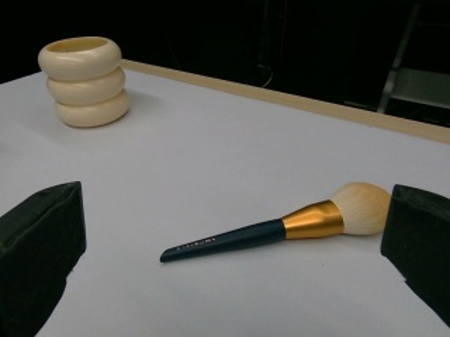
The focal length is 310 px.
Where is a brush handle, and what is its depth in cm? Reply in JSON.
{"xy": [259, 235], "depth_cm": 23.4}
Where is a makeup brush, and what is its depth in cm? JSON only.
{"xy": [350, 214], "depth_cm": 23.3}
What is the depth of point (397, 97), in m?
1.543
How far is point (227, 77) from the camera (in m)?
1.606
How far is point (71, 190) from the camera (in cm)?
7.7
